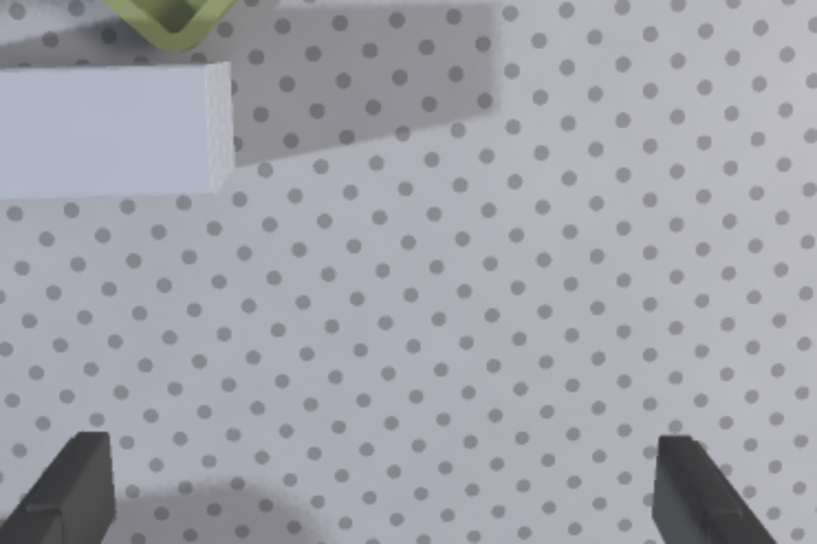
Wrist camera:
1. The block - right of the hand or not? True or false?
false
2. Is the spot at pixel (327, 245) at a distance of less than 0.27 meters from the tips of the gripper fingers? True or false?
true
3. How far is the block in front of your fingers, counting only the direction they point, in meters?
0.102 meters
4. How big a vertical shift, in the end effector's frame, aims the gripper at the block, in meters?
up 0.049 meters
